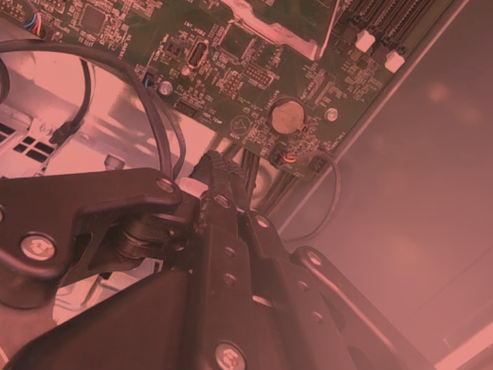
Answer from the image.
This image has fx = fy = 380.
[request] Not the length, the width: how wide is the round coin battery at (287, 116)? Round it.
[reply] 0.02m.
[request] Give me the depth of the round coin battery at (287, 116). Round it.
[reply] 0.22m.
